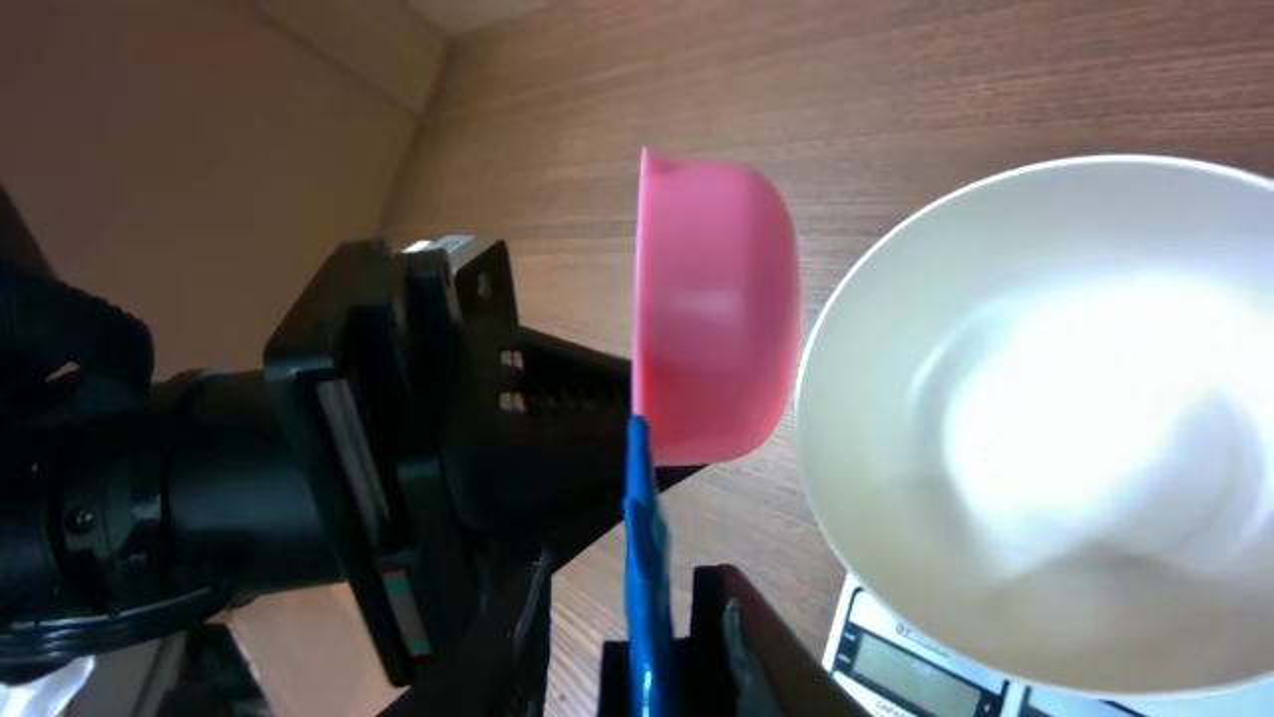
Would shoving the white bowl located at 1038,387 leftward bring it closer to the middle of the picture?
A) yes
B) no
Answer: A)
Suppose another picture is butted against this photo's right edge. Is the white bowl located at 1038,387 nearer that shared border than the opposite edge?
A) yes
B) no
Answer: A)
